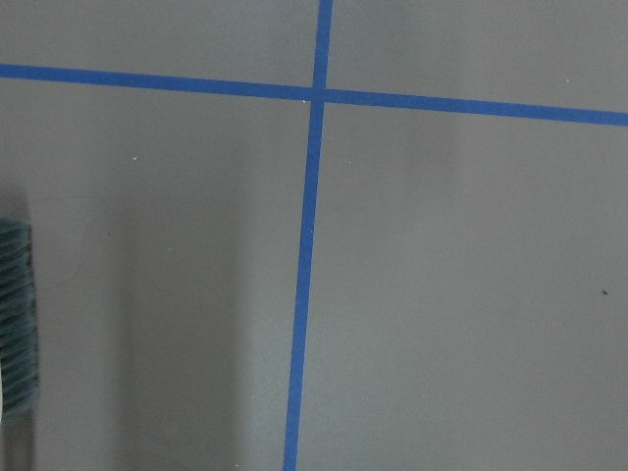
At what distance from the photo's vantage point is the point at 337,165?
342 millimetres

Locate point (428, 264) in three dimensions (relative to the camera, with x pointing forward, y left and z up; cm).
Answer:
(34.6, -8.6, -2.3)

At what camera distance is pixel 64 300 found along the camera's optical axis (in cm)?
34.4

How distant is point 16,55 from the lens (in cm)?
33.5

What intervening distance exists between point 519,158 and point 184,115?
25.4 centimetres

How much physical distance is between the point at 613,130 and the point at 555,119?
0.149ft

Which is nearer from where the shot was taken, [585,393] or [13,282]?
[13,282]

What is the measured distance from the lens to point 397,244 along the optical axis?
345mm

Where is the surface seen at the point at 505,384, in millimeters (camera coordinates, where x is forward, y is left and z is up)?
(351, -148, -116)

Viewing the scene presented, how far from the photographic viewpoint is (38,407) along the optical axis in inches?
13.67

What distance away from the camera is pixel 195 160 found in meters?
0.340

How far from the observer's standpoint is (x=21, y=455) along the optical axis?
348 mm

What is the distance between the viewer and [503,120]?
342 millimetres

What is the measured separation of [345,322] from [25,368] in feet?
0.793

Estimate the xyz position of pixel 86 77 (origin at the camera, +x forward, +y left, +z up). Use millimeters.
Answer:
(336, 169, 117)

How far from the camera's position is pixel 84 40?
33.5cm

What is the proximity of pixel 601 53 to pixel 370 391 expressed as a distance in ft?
1.019

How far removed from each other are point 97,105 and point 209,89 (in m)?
0.084

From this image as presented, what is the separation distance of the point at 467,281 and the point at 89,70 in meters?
0.325
